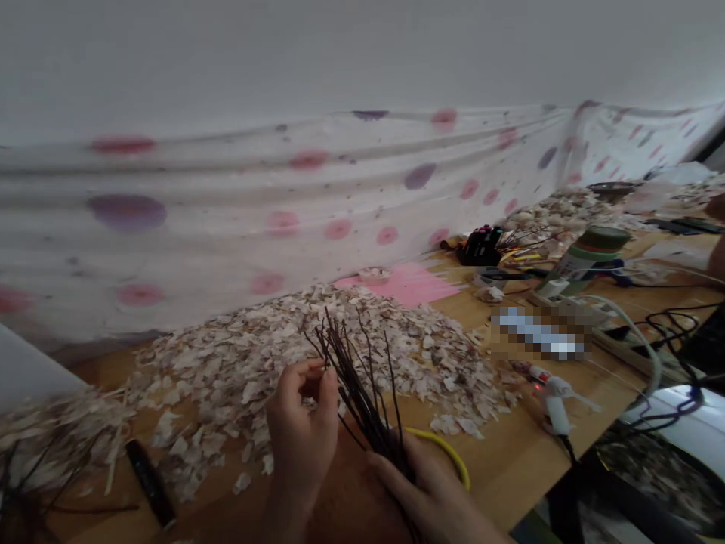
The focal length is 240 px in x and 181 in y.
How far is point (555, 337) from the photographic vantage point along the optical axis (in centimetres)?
52.7

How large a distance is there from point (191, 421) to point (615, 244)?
88.8 centimetres

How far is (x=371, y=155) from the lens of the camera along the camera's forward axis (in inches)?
20.16

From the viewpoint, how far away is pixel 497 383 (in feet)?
1.45

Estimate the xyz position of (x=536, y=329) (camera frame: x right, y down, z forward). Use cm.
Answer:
(36.4, 16.2, 54.9)

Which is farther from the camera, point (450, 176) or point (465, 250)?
point (465, 250)

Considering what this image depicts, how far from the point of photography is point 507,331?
0.59 m

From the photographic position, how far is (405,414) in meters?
0.39

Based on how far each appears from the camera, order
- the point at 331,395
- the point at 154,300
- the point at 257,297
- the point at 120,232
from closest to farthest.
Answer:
the point at 331,395 < the point at 120,232 < the point at 154,300 < the point at 257,297

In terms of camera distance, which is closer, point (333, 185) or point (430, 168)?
point (333, 185)

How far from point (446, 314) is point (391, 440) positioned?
15.87 inches

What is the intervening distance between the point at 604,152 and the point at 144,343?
1888mm

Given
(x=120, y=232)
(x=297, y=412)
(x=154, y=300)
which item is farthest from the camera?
(x=154, y=300)

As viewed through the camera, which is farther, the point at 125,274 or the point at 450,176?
the point at 450,176

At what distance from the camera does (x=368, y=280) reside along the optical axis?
709mm

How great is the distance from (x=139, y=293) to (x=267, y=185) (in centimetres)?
37.8

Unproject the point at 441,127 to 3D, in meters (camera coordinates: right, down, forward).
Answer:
(0.174, -0.434, 0.564)

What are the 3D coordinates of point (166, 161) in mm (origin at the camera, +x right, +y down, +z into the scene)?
(-287, -215, 320)

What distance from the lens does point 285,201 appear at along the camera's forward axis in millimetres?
465

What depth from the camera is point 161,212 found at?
1.195 ft

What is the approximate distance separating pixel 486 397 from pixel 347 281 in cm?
44.6

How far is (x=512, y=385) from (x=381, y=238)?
1.677ft

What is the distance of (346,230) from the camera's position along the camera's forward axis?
0.61 meters
